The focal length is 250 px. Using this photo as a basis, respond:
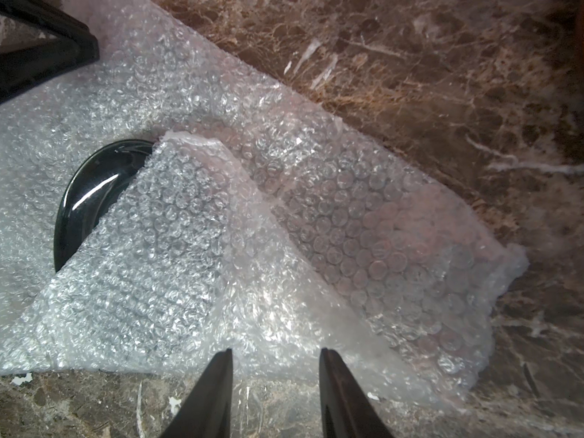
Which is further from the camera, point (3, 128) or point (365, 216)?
point (3, 128)

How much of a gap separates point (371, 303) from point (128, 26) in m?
0.266

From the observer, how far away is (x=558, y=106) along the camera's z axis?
0.136 m

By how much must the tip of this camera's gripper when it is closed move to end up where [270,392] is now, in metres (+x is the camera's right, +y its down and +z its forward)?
(-0.008, 0.057, 0.069)

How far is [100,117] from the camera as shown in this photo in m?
0.194

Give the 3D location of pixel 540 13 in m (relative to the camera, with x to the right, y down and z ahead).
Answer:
(0.125, -0.098, 0.139)

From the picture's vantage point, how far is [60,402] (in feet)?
0.668

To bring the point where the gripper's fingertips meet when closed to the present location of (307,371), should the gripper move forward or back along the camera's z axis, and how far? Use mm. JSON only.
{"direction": "forward", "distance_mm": 59}

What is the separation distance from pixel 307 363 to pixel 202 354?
66 mm

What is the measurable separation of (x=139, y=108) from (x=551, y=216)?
0.269 metres

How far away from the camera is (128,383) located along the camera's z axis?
0.614 feet

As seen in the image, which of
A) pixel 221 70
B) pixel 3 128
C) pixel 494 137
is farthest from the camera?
pixel 3 128

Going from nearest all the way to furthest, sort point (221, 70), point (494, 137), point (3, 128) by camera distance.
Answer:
point (494, 137)
point (221, 70)
point (3, 128)

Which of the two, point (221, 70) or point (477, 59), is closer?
point (477, 59)

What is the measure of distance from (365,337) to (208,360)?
9.9 centimetres

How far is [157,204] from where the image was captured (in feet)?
0.500

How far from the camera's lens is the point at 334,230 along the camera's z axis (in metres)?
0.157

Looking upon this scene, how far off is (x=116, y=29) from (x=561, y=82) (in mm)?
295

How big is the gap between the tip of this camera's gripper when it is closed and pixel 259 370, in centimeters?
7.2

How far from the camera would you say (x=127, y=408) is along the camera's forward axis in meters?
0.187

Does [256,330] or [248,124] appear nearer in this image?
[256,330]

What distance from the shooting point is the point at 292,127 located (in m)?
0.163

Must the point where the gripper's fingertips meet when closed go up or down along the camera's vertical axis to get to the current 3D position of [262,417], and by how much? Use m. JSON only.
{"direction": "down", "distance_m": 0.073}

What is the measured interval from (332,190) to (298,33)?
0.099 metres

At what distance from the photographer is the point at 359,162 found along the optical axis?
15.5 cm

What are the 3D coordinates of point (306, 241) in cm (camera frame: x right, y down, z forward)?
(0.8, 1.4, 16.0)

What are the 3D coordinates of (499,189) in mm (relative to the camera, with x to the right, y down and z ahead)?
(110, -14, 141)
